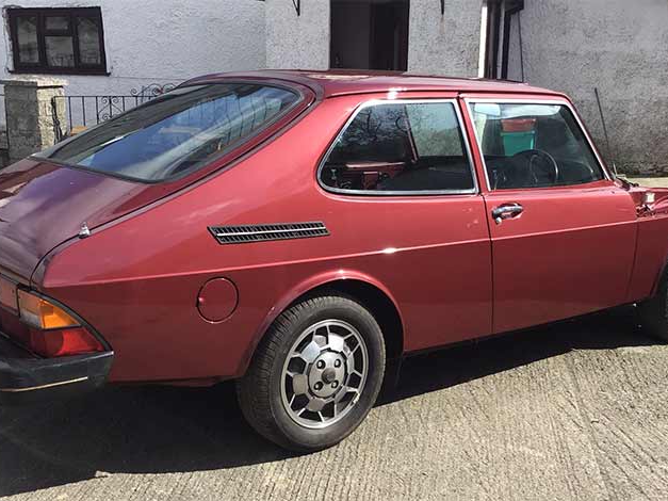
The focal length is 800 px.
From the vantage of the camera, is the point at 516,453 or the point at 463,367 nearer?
the point at 516,453

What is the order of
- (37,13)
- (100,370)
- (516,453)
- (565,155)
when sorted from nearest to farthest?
(100,370), (516,453), (565,155), (37,13)

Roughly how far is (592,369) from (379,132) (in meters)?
1.96

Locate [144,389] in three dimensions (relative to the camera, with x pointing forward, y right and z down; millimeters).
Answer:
(4048, -958, 702)

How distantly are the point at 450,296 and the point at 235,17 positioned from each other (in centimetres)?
1023

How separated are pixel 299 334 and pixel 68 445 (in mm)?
1141

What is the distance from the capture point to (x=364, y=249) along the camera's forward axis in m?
3.35

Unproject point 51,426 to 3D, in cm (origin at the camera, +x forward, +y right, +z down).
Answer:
(359, -127, 79)

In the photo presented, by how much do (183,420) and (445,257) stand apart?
1420mm

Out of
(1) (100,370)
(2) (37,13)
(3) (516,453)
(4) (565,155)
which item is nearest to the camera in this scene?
(1) (100,370)

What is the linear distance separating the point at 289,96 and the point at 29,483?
1.92m

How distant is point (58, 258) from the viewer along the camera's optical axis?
2782 mm

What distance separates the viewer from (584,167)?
444 cm

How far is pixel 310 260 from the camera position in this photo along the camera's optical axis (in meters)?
3.20

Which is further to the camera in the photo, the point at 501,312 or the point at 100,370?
the point at 501,312

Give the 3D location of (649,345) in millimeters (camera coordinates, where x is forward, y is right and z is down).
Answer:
(4928, 1930, 584)

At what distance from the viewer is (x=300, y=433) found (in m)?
3.34

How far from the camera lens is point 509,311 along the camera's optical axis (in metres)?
3.96

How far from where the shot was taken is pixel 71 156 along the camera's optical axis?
3.73 meters

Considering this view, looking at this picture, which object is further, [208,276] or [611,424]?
[611,424]

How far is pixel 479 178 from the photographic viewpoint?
12.6 feet

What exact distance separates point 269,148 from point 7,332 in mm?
1224

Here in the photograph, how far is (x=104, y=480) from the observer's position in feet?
10.4
